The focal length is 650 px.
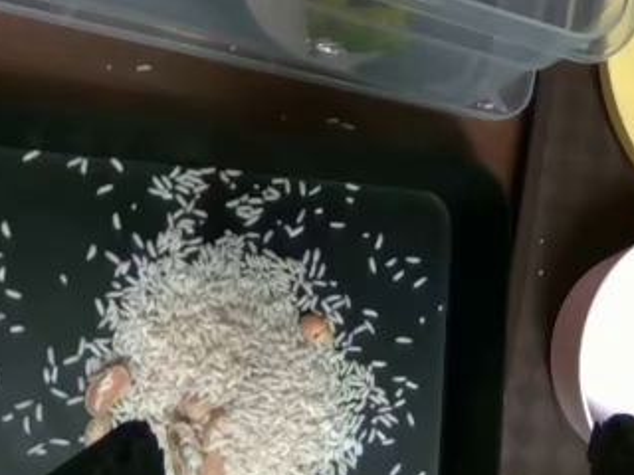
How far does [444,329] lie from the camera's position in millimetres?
289

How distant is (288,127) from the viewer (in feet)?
0.933

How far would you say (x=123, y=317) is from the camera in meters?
0.266

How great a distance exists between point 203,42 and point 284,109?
44 millimetres

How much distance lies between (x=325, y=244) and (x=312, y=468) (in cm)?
9.5

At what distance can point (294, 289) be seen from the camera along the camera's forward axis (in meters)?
0.278

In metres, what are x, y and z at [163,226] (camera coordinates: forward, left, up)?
(0.272, 0.063, 0.005)

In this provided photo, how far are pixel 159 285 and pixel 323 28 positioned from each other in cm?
12.2

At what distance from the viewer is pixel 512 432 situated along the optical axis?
11.43 inches

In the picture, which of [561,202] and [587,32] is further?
[561,202]

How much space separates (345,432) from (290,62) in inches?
6.36

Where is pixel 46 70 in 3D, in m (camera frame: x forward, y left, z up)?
(0.270, 0.110, 0.068)

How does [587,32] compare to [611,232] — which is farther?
[611,232]

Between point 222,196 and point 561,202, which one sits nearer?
point 222,196

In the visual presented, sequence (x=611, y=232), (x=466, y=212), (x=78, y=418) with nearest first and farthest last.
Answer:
(x=78, y=418) → (x=466, y=212) → (x=611, y=232)

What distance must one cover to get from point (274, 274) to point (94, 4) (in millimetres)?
134

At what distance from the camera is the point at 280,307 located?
276 millimetres

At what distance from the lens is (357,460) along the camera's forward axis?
0.278m

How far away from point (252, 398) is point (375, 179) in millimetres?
107

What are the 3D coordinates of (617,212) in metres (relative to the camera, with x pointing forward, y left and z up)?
(0.307, -0.149, 0.012)

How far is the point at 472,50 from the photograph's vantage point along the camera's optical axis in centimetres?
22.4

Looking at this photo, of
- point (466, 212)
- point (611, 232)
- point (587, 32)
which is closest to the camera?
point (587, 32)

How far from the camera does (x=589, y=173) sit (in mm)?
306
